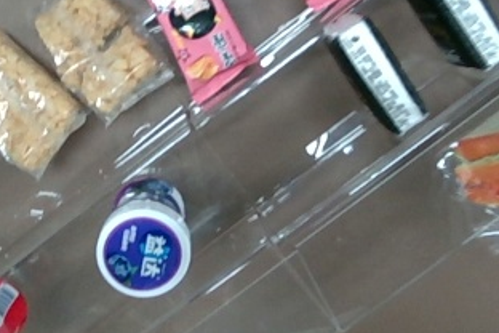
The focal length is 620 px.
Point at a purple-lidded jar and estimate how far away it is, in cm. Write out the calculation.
Pixel: (146, 236)
Edge pixels: (99, 237), (189, 237)
Size in the image = 189 − 99 = 90 px
Real size ≈ 5.1 cm
Depth = focal length × real size ÷ size in the image = 620 × 5.1 ÷ 90 = 35.1 cm
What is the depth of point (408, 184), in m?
0.525
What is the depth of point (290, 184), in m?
0.521
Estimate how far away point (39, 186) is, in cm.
51.9
